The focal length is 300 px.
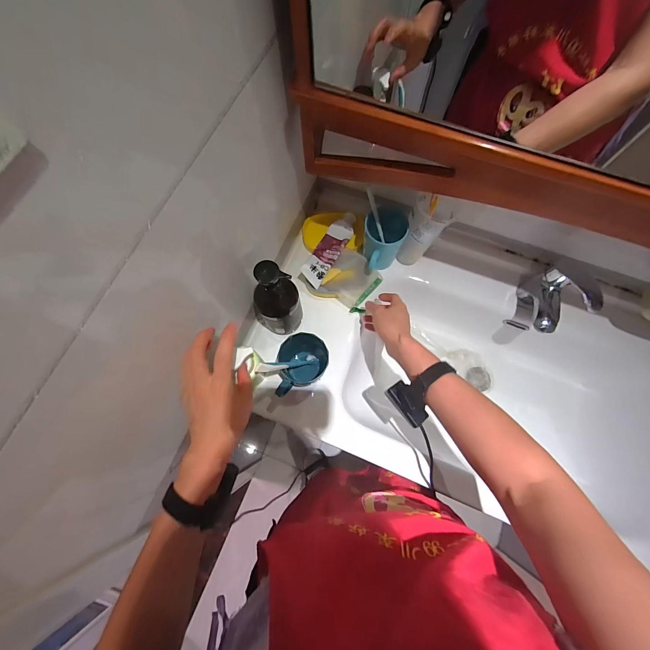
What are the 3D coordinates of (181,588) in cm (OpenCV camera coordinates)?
(-15.4, 28.4, 32.4)

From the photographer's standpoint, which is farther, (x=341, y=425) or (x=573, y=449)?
(x=573, y=449)

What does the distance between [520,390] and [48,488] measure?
903mm

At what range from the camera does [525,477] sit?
0.303 m

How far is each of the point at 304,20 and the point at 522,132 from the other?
1.425 ft

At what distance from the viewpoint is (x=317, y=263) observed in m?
0.615

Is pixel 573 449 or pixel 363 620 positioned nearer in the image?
pixel 363 620

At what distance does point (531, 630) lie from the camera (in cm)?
20.1

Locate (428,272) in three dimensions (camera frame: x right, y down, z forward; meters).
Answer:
(0.249, -0.126, 0.724)

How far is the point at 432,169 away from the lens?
1.371 ft

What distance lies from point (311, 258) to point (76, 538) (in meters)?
0.600

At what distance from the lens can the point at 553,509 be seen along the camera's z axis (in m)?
0.269

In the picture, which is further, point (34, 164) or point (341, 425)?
point (341, 425)

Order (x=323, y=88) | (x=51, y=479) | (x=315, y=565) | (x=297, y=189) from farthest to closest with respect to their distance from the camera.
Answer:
(x=297, y=189)
(x=51, y=479)
(x=323, y=88)
(x=315, y=565)

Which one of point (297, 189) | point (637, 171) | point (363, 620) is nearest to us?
point (363, 620)

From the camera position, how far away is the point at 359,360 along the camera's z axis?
26.19 inches

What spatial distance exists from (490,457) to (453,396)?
0.078 m

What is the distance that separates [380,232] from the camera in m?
0.602

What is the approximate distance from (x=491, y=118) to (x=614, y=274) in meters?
0.429

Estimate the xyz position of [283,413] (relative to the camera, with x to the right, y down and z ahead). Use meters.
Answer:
(-0.078, 0.168, 0.575)

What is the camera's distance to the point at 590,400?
668 millimetres

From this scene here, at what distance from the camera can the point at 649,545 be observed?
567mm

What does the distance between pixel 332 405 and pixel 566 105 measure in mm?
647
